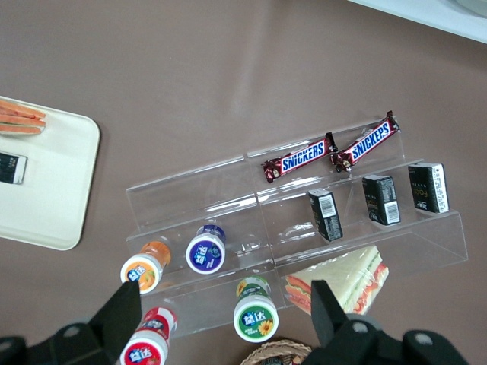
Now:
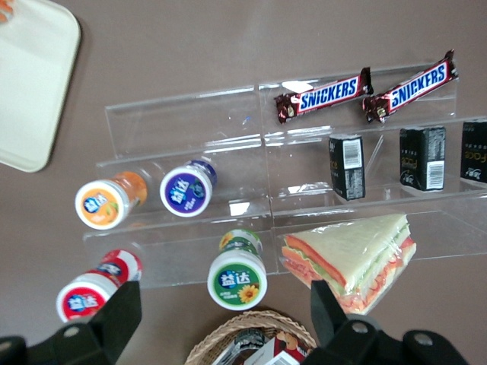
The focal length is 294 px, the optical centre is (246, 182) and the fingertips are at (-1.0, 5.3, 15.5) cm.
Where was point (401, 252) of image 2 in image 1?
[374, 277]
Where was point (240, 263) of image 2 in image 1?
[256, 305]
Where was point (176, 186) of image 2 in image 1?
[198, 252]
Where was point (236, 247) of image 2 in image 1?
[250, 293]
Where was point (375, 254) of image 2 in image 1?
[353, 283]
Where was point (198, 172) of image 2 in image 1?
[214, 238]
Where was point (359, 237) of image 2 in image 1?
[341, 271]
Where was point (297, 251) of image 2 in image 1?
[297, 288]
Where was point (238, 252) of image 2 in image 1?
[253, 296]
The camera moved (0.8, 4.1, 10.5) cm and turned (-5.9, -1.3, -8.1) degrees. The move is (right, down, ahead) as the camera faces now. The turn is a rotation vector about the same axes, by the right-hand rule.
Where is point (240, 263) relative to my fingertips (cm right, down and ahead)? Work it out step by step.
Same point in image 1: (256, 305)
Lens distortion: small
Without the rotation = (256, 305) rotated by (5.9, 1.3, 8.1) degrees = (247, 272)
Parallax in y = 272 - 263 = 9 px, too small to triangulate
Estimated depth ≈ 26.9 cm
Right of the camera = (x - centre x) × depth / focal length = (240 - 246) × 26.9 / 294 = -0.5 cm
Down from the camera = (y - centre y) × depth / focal length = (263 - 182) × 26.9 / 294 = 7.4 cm
Offset = (right, down, depth) - fingertips = (-0.5, 7.4, 26.9) - (-1.0, 5.3, 15.5) = (0.5, 2.1, 11.4) cm
Would the fingertips close on that exact spot? no
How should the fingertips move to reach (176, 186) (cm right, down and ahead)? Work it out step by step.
Same point in image 1: (198, 252)
Lens distortion: small
Without the rotation = (198, 252) rotated by (5.9, 1.3, 8.1) degrees = (199, 214)
Parallax in y = 214 - 186 = 28 px
Pixels from centre = 214 - 182 = 32 px
Depth = (focal length × move down - pixels from centre × move ahead) / parallax = (294 × 4.1 - 32 × 10.5) / 28 = (1205.4 - 336) / 28 = 869.4 / 28 = 31.1 cm
Right of the camera = (x - centre x) × depth / focal length = (176 - 246) × 31.1 / 294 = -7.4 cm
Down from the camera = (y - centre y) × depth / focal length = (186 - 182) × 31.1 / 294 = 0.4 cm
Offset = (right, down, depth) - fingertips = (-7.4, 0.4, 31.1) - (-1.0, 5.3, 15.5) = (-6.4, -4.9, 15.6) cm
Would the fingertips close on that exact spot? no
